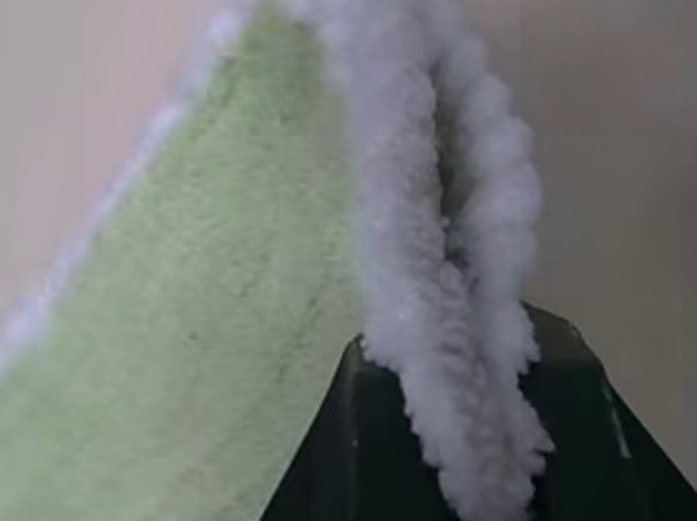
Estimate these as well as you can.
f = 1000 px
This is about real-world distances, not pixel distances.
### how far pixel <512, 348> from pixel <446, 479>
1.2 cm

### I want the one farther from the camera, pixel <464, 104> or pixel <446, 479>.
Pixel <464, 104>

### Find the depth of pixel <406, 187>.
7.9 cm

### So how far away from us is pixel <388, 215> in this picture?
7.7 cm

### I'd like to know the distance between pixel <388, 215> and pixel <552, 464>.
2.3 cm

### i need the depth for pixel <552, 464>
6.7 cm

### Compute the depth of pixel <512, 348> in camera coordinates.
7.3 cm

